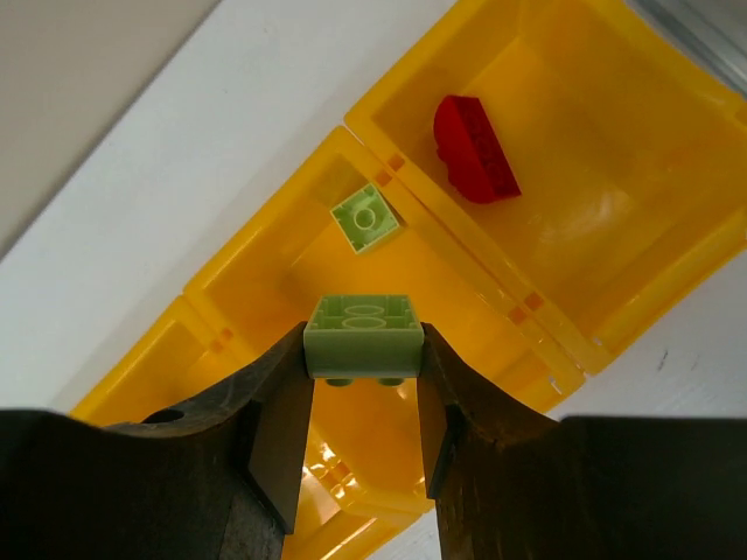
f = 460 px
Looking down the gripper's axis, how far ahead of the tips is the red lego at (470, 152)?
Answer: 12.7 centimeters
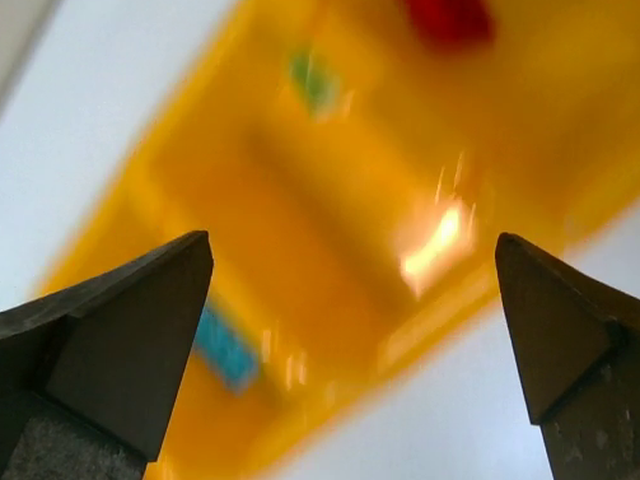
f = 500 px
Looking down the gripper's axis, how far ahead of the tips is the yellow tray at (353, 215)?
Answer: 8.9 centimeters
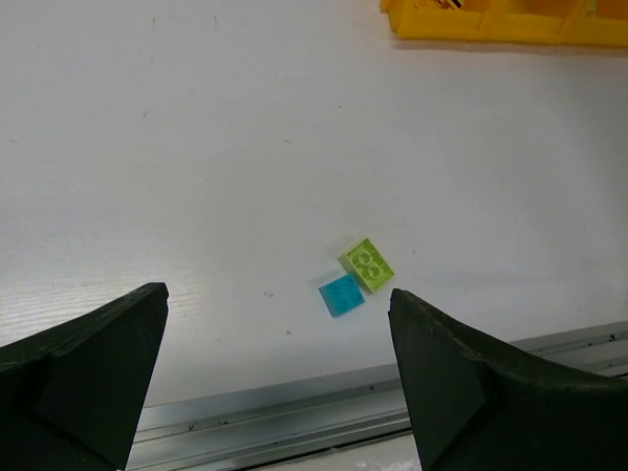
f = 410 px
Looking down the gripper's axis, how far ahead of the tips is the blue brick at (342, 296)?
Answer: 13.2 centimeters
